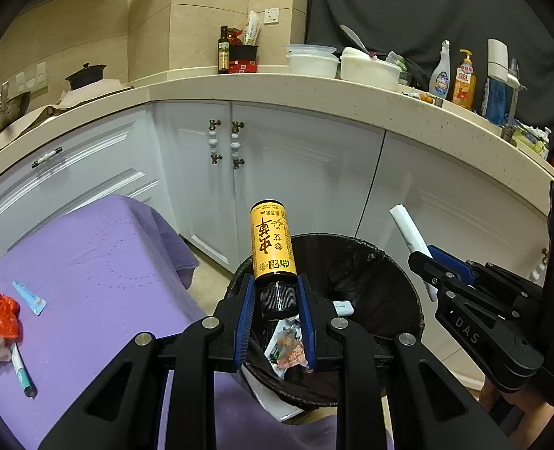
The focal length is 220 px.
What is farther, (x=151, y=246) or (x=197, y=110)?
(x=197, y=110)

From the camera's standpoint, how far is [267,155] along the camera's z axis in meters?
0.475

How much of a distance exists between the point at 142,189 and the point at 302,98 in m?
0.697

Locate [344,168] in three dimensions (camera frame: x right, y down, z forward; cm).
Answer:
(12.4, -10.3, 38.9)

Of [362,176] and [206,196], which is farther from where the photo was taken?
[206,196]

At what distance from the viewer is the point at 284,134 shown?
422mm

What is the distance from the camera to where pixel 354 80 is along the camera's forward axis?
46.2cm

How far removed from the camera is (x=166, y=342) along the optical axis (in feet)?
0.227

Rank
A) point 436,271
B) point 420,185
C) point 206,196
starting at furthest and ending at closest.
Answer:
point 206,196
point 420,185
point 436,271

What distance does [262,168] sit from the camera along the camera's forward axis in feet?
1.646

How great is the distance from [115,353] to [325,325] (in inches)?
6.96

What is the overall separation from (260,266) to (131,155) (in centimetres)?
77.9

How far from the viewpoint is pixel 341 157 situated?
0.381 metres

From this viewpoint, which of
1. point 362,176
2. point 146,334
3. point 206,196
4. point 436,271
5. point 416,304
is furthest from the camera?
point 206,196

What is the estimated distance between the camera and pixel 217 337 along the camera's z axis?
0.073 m

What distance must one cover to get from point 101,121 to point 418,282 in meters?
0.963

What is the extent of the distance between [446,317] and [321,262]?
0.987 feet

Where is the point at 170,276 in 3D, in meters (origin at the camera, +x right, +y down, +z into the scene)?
(-0.137, 0.067, 0.260)

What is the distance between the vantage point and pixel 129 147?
0.621 m

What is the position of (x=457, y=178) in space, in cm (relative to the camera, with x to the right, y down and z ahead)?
(28.4, -7.3, 26.1)

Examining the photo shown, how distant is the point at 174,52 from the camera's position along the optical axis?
0.614 meters

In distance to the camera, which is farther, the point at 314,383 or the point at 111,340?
the point at 314,383

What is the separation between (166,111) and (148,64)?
425mm
